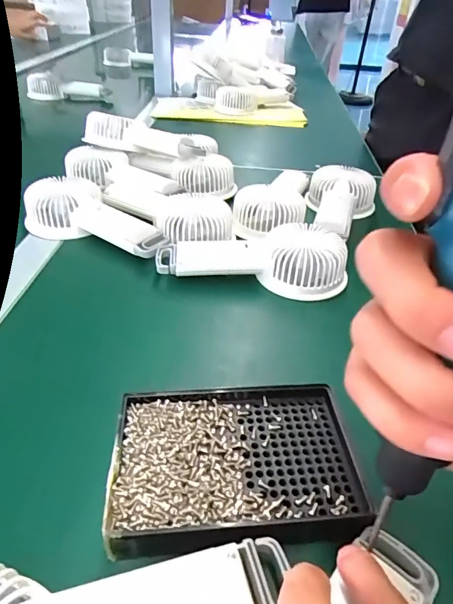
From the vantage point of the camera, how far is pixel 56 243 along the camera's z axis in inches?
18.17

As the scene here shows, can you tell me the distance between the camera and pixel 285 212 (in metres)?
0.464

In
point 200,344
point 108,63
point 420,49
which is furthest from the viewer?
point 108,63

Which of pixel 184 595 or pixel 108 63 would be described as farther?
pixel 108 63

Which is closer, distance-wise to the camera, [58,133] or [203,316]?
[203,316]

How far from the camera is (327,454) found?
10.06 inches

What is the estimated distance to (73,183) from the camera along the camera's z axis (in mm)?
469

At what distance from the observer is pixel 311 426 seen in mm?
271

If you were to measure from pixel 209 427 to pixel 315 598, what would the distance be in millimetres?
125

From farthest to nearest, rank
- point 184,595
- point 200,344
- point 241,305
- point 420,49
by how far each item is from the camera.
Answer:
point 420,49
point 241,305
point 200,344
point 184,595

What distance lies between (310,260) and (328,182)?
0.183 metres

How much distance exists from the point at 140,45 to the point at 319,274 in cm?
213.8

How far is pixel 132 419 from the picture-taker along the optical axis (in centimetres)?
26.2

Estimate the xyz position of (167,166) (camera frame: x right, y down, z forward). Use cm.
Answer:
(-8.0, -18.4, 58.0)

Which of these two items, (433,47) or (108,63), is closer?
(433,47)

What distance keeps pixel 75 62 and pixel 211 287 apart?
150.2 cm

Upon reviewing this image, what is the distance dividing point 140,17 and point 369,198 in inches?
78.35

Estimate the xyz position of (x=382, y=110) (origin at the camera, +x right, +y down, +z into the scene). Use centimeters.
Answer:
(27.0, -33.2, 73.8)

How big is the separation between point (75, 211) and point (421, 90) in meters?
0.537

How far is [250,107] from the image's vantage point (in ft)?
2.831

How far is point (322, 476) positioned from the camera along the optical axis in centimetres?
24.4

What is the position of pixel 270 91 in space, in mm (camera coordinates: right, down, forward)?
(95, -455, 922)

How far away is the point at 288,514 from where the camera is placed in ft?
0.737
